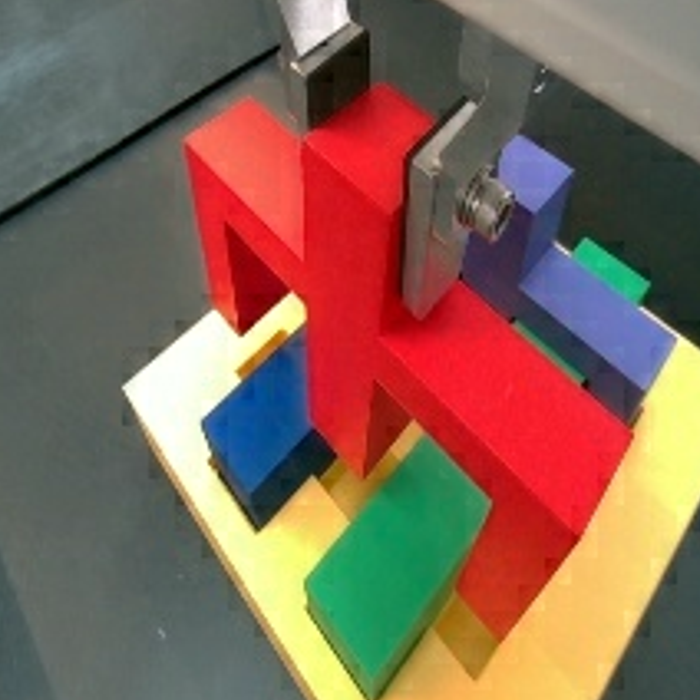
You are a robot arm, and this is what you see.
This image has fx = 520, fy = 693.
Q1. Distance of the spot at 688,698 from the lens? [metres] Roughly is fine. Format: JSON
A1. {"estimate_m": 0.24}

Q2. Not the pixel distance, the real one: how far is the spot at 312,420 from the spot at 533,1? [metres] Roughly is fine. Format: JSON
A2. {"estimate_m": 0.15}

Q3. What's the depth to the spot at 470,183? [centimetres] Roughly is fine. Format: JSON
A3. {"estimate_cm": 11}

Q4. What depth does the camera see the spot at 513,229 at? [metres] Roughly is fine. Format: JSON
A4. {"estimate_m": 0.22}

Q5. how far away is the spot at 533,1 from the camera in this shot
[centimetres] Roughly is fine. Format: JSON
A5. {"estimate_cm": 7}

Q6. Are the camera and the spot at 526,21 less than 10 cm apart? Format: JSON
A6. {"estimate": true}

